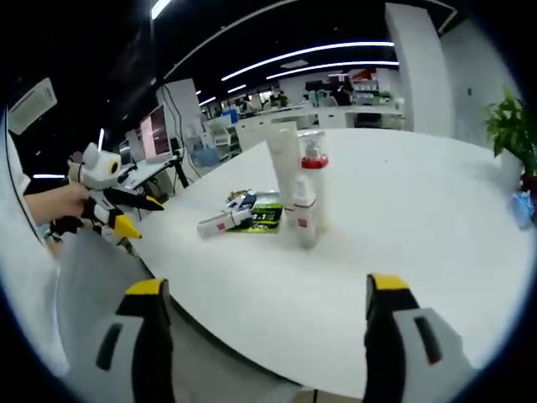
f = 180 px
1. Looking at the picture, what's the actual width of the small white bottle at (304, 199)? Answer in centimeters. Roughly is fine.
3 cm.
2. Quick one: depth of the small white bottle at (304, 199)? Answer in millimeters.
231 mm.
